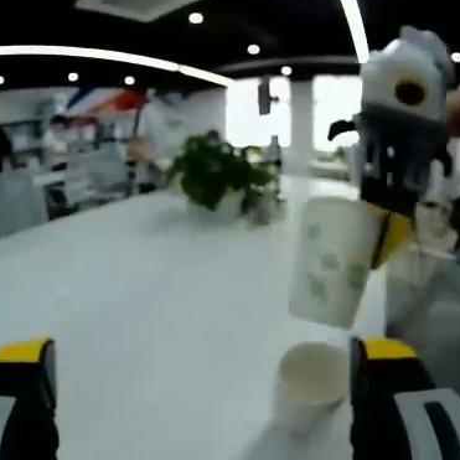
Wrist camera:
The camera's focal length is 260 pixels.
If an editor dragged the two together until they overlapped, respecting occlusion by depth, which of the white paper cup at (x=340, y=227) or the potted plant at (x=213, y=171) would get covered? The potted plant
Which of the potted plant at (x=213, y=171) or the white paper cup at (x=340, y=227) could a straight wire from the camera reach only using the longer length? The potted plant
Which would you need a bigger bag to carry, the white paper cup at (x=340, y=227) or the potted plant at (x=213, y=171)? The potted plant
If the left arm grips the potted plant at (x=213, y=171) across its width and the right arm grips the white paper cup at (x=340, y=227) the same way, which arm's gripper is open narrower, right arm or left arm? Right arm
Scanning the photo from left to right, which object comes up first: the white paper cup at (x=340, y=227) or the potted plant at (x=213, y=171)? The potted plant
Looking at a transparency of this image from its reverse side, is the white paper cup at (x=340, y=227) to the right or left? Left
